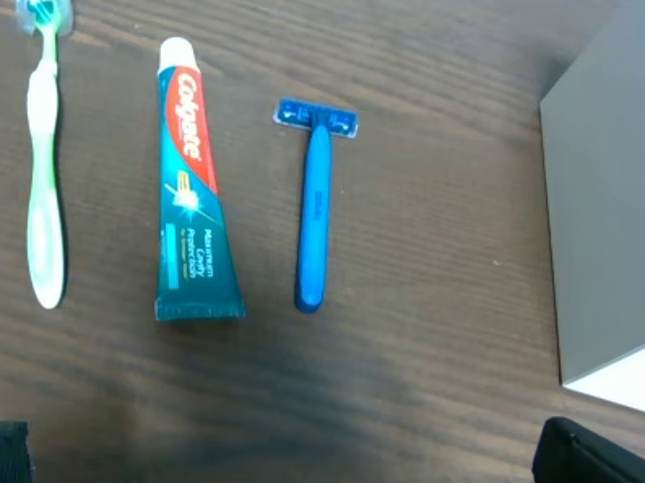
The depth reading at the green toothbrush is 25.8 centimetres.
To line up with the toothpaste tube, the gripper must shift left.
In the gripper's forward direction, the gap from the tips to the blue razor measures 20.0 centimetres.
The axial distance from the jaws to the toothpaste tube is 10.7 centimetres.
